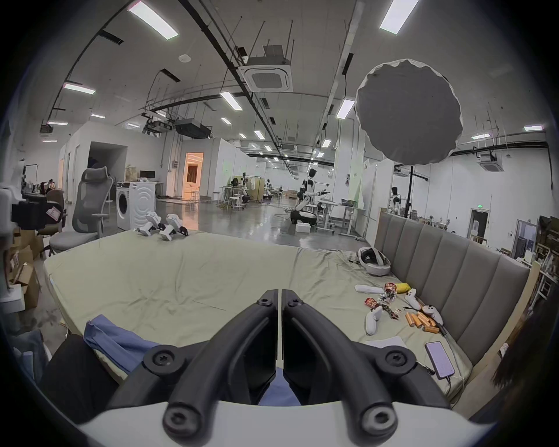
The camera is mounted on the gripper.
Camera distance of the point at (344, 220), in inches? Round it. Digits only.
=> 190
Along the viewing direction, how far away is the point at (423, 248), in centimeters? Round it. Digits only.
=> 61
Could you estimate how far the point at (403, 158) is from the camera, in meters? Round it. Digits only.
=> 0.98
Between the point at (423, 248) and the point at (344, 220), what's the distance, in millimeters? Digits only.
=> 4411
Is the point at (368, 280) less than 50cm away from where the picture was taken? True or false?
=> false
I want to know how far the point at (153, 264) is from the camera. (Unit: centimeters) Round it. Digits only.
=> 64
